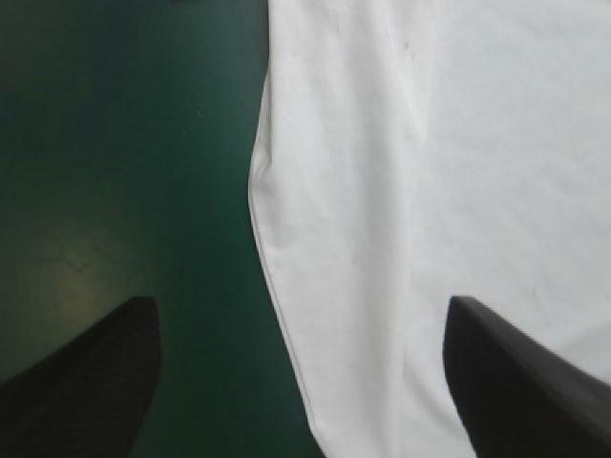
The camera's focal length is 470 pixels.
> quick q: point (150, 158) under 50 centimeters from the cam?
yes
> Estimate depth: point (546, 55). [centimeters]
28.4 centimeters
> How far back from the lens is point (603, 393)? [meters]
0.075 meters
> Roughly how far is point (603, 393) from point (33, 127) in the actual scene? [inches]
11.4 inches
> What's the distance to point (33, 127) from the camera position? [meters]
0.272 meters
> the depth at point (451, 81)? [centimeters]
28.2 centimeters
